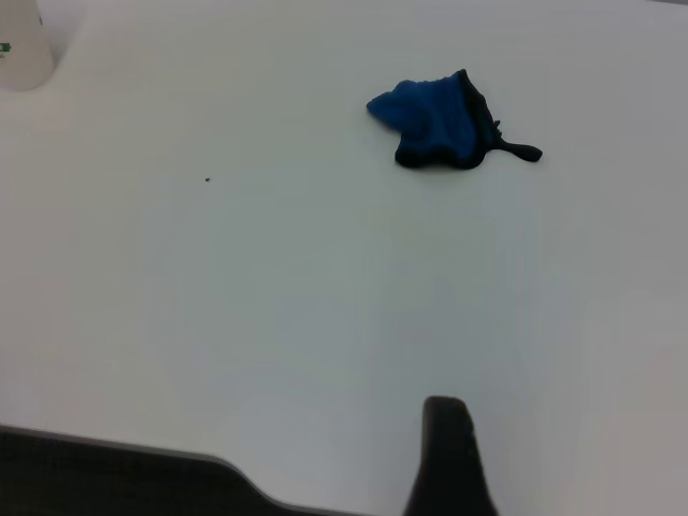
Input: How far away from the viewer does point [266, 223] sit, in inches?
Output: 23 inches
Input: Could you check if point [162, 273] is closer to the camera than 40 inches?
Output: yep
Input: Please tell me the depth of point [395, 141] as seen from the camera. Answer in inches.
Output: 25 inches
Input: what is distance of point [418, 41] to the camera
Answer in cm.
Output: 70 centimeters
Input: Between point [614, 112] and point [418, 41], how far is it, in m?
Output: 0.21 meters
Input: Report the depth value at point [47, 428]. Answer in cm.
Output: 48 centimeters
